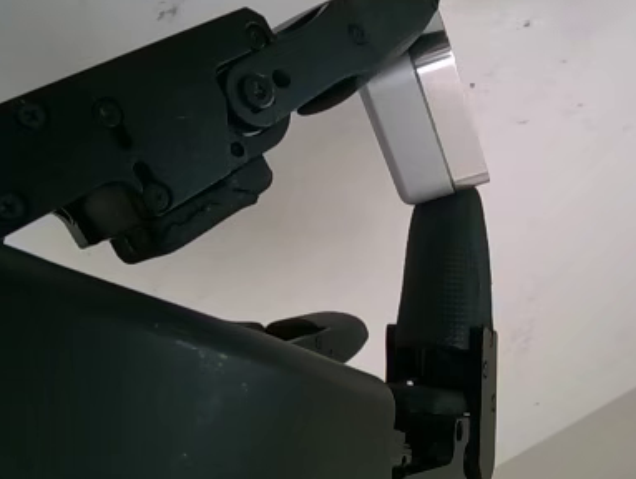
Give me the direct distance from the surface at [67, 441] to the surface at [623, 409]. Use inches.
31.9 in
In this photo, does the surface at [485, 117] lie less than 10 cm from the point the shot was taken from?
no
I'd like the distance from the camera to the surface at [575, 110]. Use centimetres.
31.5 cm
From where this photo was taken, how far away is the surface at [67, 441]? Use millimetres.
59 mm
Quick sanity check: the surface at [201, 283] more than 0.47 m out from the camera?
no
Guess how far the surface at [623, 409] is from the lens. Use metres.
0.751 m
